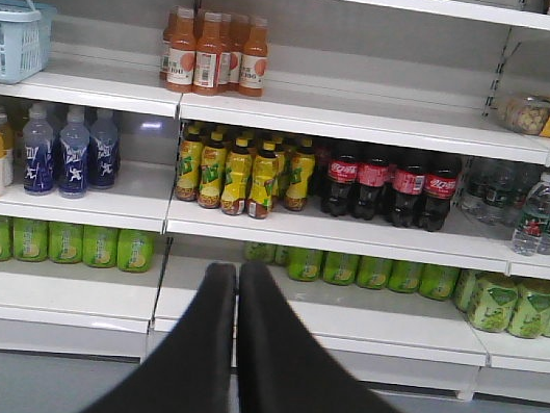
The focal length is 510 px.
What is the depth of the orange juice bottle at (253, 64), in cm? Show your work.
True span ≈ 19.6 cm
Endpoints: (249, 95), (261, 17)
Span in pixels = √((261 - 249)² + (95 - 17)²) = 79 px
Depth = focal length × true span / span in pixels = 510 × 19.6 / 79 = 126.5 cm
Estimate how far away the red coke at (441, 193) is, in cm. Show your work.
True span ≈ 8.2 cm
Endpoints: (423, 188), (452, 196)
Span in pixels = √((452 - 423)² + (196 - 188)²) = 30 px
Depth = focal length × true span / span in pixels = 510 × 8.2 / 30 = 139.4 cm
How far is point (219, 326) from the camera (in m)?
0.087
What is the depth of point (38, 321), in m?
1.306
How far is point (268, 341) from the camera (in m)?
0.083
